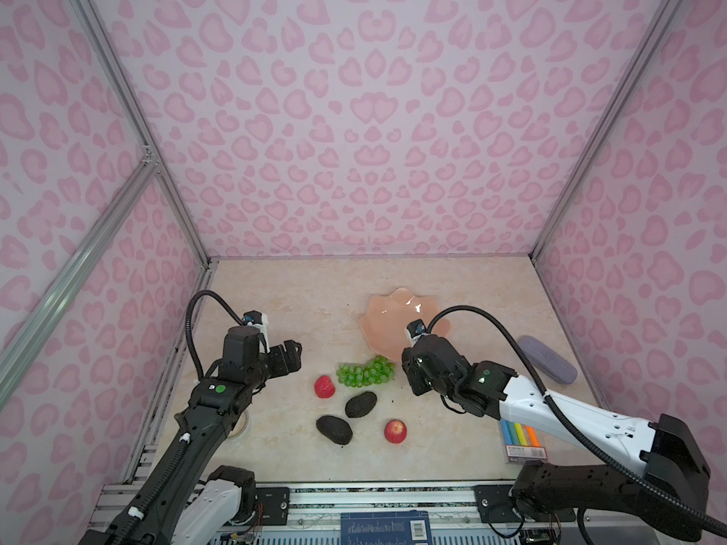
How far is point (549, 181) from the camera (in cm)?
104.0
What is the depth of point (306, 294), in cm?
113.5
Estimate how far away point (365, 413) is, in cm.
86.7
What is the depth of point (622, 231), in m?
0.88
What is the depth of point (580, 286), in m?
1.05
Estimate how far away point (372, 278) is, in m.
1.18
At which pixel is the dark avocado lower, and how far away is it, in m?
(337, 430), 0.807 m
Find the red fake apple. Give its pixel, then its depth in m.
(395, 431), 0.812 m
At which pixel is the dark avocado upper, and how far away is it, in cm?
(358, 405), 84.9 cm
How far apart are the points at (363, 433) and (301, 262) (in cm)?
62.1
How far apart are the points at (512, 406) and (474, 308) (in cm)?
19.3
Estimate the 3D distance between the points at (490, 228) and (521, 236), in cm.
12.4
